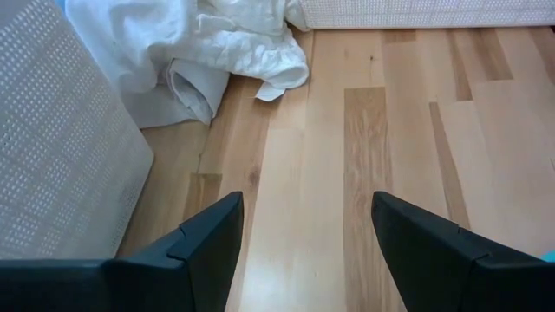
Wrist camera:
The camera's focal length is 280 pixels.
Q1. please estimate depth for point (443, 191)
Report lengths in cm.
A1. Approx. 25.4 cm

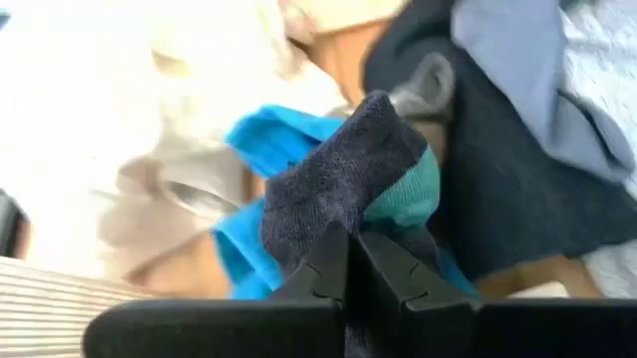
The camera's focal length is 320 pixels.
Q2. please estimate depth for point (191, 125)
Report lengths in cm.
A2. Approx. 24.8 cm

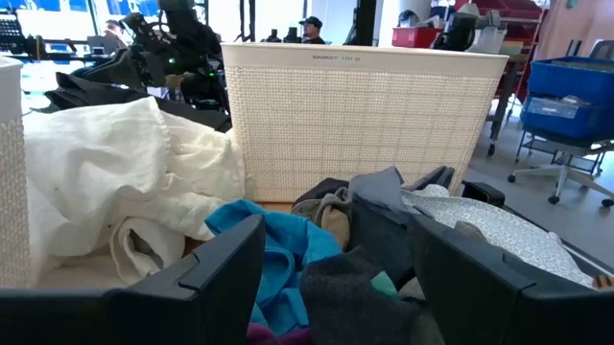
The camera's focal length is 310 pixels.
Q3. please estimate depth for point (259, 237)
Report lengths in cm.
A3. Approx. 9.5 cm

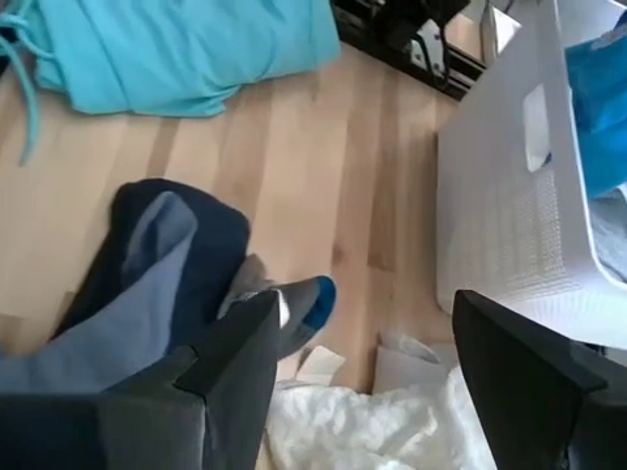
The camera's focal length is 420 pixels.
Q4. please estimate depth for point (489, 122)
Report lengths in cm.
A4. Approx. 43.9 cm

